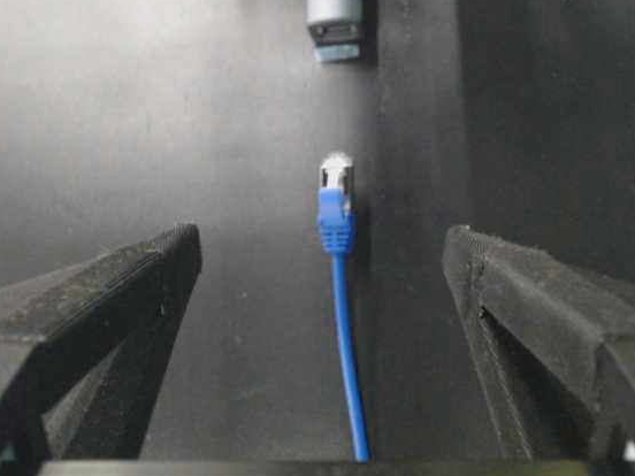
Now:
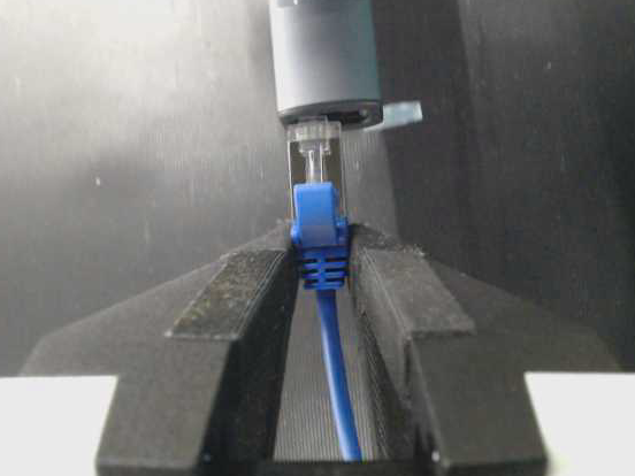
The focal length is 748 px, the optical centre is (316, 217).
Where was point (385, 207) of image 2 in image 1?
[343, 111]
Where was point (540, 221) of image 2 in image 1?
[453, 126]
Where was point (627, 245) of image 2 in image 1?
[513, 146]
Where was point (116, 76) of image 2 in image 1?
[152, 9]
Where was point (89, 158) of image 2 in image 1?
[125, 65]
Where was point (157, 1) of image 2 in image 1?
out of view
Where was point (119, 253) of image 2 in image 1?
[140, 133]
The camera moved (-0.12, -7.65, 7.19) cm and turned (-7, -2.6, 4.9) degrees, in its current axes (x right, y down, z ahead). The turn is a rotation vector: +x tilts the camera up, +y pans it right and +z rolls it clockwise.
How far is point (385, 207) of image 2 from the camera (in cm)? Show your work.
In image 1: (343, 111)
Lens distortion: small
Without the rotation = (343, 111) rotated by (7, 2.6, -4.9) degrees = (365, 12)
Disparity in y = 12 − 207 = -195 px
Pixels from centre = 12 − 217 = -205 px
Depth = (focal length × move down − pixels from centre × move ahead) / disparity = (748 × (-7.65) − (-205) × 7.19) / (-195) = (-5722.2 − (-1473.95)) / (-195) = -4248.25 / (-195) = 21.8 cm
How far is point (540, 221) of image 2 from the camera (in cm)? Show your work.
In image 1: (453, 126)
Lens distortion: small
Without the rotation = (453, 126) rotated by (7, 2.6, -4.9) degrees = (480, 17)
Disparity in y = 17 − 221 = -204 px
Pixels from centre = 17 − 217 = -200 px
Depth = (focal length × move down − pixels from centre × move ahead) / disparity = (748 × (-7.65) − (-200) × 7.19) / (-204) = (-5722.2 − (-1438)) / (-204) = -4284.2 / (-204) = 21.0 cm
